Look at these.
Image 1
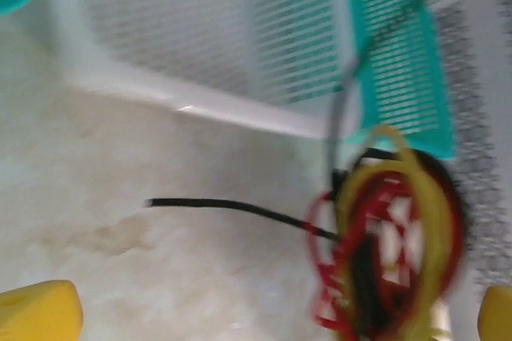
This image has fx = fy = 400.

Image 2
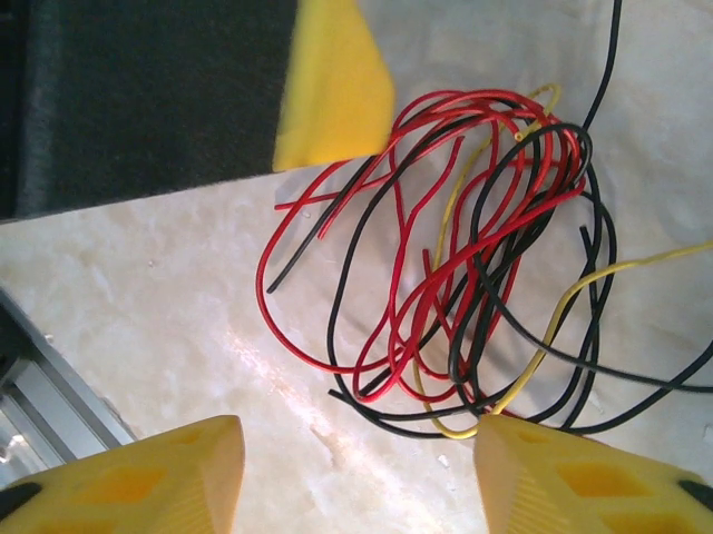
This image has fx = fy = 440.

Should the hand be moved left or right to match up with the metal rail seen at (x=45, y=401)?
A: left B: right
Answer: A
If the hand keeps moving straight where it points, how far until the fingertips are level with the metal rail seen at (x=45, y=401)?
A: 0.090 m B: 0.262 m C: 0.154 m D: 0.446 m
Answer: C
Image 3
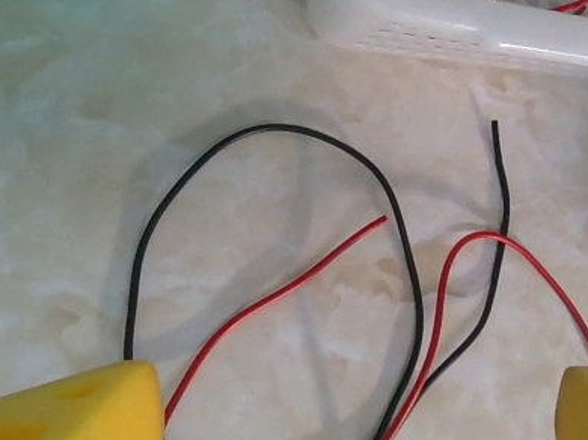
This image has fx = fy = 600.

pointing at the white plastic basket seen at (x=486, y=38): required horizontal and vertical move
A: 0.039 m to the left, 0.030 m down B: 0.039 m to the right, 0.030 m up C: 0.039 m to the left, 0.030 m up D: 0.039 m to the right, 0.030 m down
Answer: B
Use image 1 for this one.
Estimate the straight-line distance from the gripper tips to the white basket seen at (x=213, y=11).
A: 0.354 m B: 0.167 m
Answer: A
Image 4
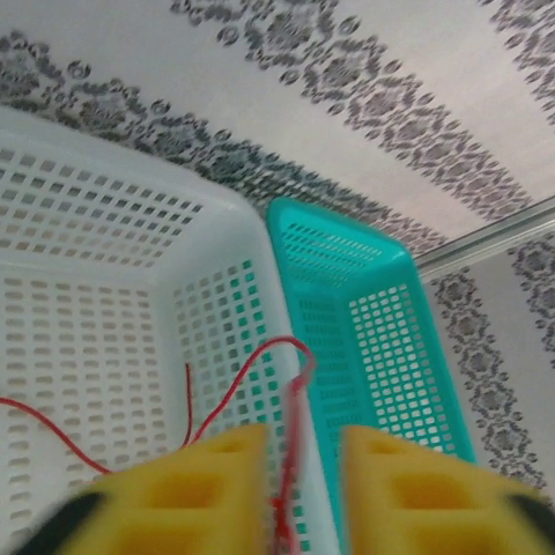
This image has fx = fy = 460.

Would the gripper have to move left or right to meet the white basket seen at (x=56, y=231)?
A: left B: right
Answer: A
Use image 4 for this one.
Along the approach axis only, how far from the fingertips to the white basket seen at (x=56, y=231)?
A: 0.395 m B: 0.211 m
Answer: B
